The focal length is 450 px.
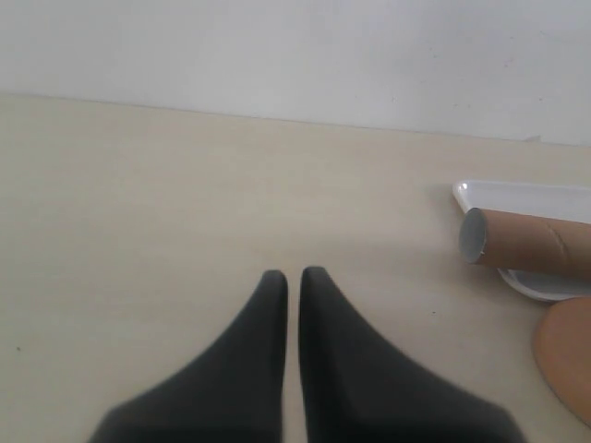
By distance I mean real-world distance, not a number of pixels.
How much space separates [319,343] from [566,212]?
0.53 metres

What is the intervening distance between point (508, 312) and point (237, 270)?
0.23 m

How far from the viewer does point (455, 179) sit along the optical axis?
1.865ft

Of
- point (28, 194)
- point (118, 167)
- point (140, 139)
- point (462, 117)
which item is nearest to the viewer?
point (28, 194)

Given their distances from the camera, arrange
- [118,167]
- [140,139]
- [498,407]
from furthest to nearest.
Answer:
[140,139] > [118,167] > [498,407]

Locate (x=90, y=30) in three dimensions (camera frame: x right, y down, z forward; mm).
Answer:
(-281, -235, 634)

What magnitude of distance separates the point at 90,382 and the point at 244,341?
0.866 feet

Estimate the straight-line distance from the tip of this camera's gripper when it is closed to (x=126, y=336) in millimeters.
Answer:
249

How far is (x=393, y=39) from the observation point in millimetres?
619

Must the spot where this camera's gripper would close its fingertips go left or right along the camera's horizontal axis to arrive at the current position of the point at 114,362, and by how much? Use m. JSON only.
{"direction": "left", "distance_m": 0.122}

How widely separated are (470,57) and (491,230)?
34.6 cm

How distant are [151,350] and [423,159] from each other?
1.413ft

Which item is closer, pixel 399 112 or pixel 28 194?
pixel 28 194

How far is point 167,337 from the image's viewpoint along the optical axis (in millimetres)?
329

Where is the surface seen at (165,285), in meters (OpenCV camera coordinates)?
(-0.105, 0.069, 0.372)

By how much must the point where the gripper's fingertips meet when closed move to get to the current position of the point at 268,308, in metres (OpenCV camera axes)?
(-0.007, -0.010, -0.027)

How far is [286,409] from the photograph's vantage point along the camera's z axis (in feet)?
0.95

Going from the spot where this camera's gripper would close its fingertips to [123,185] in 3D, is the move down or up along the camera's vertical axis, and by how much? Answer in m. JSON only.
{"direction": "up", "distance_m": 0.049}

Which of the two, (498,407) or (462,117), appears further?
(462,117)

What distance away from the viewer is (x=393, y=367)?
0.231 ft

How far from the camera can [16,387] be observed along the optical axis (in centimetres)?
28.7

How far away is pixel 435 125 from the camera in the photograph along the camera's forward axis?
0.69m

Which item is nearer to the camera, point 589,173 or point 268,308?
point 268,308

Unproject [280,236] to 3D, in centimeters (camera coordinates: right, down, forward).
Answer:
(-1.3, 3.5, 43.9)

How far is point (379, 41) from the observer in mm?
622

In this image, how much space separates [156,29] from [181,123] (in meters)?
0.13

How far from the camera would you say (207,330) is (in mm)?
336
